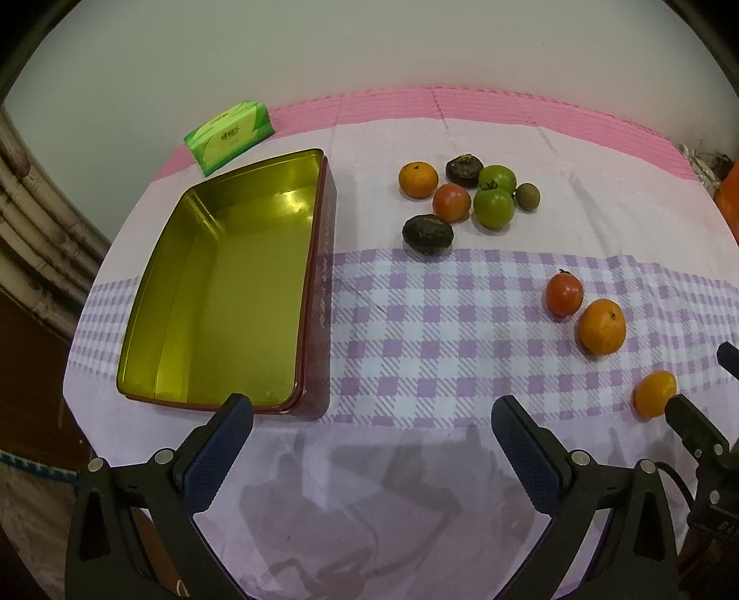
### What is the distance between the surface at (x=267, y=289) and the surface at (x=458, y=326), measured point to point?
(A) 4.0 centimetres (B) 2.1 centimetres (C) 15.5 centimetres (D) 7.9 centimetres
C

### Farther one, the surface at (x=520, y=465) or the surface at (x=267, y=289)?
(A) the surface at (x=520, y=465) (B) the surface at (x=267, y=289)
B

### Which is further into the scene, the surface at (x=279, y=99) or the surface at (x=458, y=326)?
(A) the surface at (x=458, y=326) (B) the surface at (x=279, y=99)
B

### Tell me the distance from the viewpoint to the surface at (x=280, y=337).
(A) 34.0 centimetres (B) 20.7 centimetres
B

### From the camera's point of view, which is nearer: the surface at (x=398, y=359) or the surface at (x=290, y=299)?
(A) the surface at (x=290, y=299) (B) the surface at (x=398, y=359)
B

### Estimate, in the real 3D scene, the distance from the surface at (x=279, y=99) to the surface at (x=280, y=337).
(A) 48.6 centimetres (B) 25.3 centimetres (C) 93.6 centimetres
A

